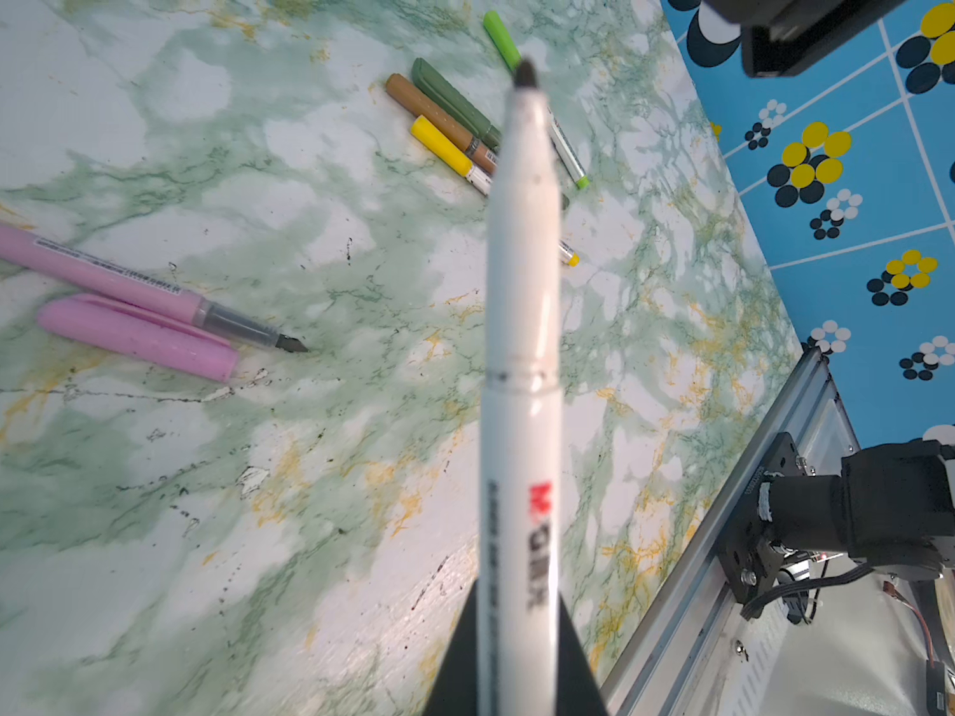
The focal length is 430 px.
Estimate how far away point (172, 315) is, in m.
0.17
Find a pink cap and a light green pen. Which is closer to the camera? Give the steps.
Pink cap: pixel (93, 319), depth ≈ 15.0 cm
Light green pen: pixel (495, 27), depth ≈ 32.6 cm
Compare the depths: 15.0 < 32.6
Closer to the camera: pink cap
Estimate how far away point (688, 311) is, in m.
0.42
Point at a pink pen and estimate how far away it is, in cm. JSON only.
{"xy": [75, 266], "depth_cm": 15.1}
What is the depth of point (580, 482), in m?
0.29
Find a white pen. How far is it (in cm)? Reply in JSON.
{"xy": [512, 353], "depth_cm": 4.7}
